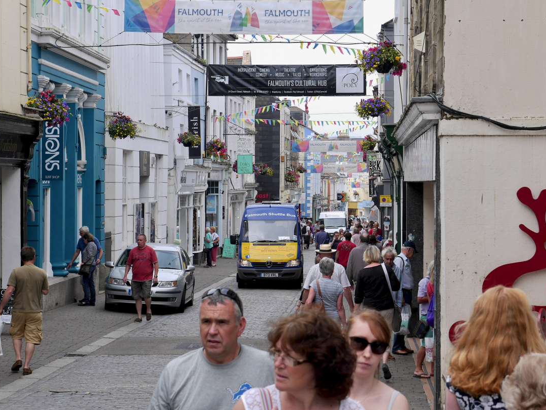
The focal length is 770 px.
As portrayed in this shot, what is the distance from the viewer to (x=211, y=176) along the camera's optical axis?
42.2 metres

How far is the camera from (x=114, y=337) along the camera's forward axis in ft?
44.7

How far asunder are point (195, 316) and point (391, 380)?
7694 mm

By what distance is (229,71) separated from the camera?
2053 centimetres

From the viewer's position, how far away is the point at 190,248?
3609 centimetres

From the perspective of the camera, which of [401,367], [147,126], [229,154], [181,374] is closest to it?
[181,374]

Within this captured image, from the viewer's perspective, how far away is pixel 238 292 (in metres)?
22.8

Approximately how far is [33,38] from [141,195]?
11.8 meters

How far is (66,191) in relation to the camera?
19.6 m

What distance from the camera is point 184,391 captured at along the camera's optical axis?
3770 mm

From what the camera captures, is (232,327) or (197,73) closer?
(232,327)

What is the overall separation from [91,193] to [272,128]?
54.8 m

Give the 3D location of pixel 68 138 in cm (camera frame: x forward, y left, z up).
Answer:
(2010, 538, 174)

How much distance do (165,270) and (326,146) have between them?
29030 mm

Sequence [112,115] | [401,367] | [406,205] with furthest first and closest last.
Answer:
[112,115]
[406,205]
[401,367]

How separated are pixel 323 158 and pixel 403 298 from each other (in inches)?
1891

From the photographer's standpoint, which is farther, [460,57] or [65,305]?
[65,305]

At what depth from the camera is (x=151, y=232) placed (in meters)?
29.2

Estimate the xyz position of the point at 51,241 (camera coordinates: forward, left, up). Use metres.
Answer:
(18.78, 5.46, -0.89)

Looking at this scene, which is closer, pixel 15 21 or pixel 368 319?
pixel 368 319

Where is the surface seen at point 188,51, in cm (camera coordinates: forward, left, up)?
(3569, 392, 715)

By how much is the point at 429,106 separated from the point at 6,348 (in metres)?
7.95

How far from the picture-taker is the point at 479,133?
780 centimetres
